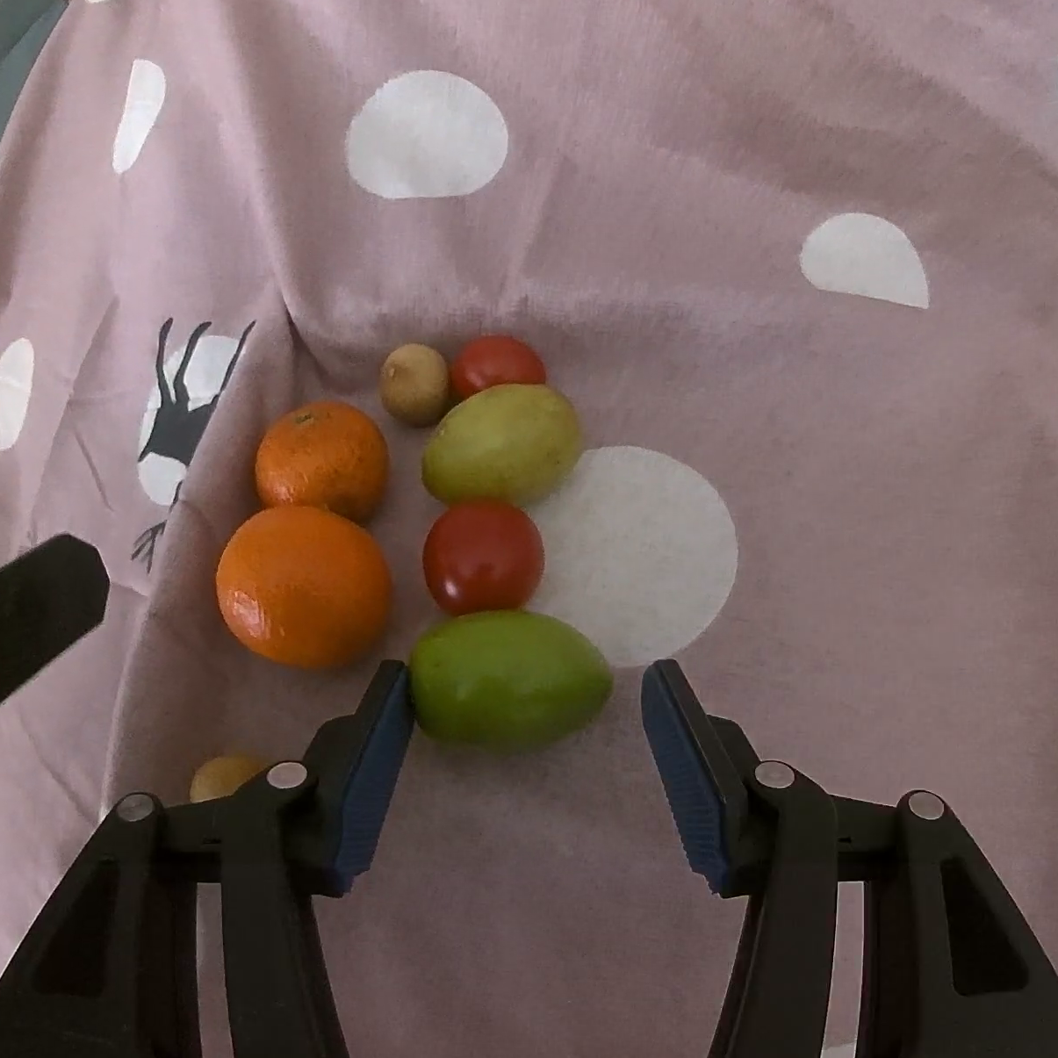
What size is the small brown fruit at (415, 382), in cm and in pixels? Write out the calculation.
Physical size ≈ 2.7 cm
Edges: (415, 343), (415, 427)
Size in the image = 427 - 343 = 84 px
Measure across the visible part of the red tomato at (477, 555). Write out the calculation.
Physical size ≈ 2.9 cm
Edges: (423, 562), (544, 548)
Size in the image = sqrt((544 - 423)^2 + (562 - 548)^2) = 122 px
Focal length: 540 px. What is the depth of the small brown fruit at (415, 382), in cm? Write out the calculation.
Distance from the camera = focal length * physical size / size in the image = 540 * 2.7 / 84 = 17.4 cm
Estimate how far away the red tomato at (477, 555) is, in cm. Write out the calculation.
Distance from the camera = focal length * physical size / size in the image = 540 * 2.9 / 122 = 12.8 cm
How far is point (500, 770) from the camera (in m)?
0.120
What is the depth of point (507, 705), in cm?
10.5
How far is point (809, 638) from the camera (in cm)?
12.6
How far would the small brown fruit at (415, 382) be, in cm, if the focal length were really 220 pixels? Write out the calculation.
Distance from the camera = focal length * physical size / size in the image = 220 * 2.7 / 84 = 7.1 cm
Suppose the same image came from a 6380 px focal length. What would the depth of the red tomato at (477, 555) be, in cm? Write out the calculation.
Distance from the camera = focal length * physical size / size in the image = 6380 * 2.9 / 122 = 151.7 cm
